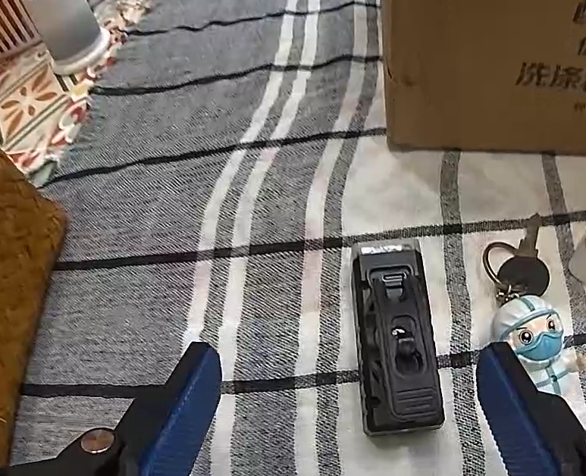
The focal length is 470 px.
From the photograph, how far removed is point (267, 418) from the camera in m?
0.164

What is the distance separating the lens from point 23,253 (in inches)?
7.37

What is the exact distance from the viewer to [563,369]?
138 mm

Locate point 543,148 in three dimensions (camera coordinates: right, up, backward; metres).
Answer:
(0.118, 0.043, -0.196)

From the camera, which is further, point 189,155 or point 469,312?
point 189,155

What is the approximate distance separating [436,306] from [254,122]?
0.432ft

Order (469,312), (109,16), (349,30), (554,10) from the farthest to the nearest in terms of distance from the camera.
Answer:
(109,16) > (349,30) > (469,312) > (554,10)

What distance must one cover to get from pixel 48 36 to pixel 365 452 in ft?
1.032

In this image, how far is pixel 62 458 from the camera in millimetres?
73

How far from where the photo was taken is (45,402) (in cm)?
17.8

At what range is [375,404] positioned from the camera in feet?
0.474

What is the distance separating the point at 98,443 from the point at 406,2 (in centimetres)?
15.3

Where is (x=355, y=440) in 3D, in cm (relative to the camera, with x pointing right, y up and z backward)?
(2.1, -7.3, -15.5)

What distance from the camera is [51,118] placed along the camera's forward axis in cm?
27.4

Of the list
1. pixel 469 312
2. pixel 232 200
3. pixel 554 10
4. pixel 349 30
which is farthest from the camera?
pixel 349 30

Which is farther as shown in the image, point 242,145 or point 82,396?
point 242,145

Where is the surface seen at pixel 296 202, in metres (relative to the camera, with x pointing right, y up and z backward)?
(0.002, 0.016, -0.208)

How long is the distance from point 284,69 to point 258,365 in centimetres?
16.7

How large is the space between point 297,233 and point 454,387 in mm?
91

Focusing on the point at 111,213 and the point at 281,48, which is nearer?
the point at 111,213

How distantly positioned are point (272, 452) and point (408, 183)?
12.9 cm

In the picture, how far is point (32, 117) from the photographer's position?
0.920ft

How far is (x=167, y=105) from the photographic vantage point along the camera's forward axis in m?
0.256
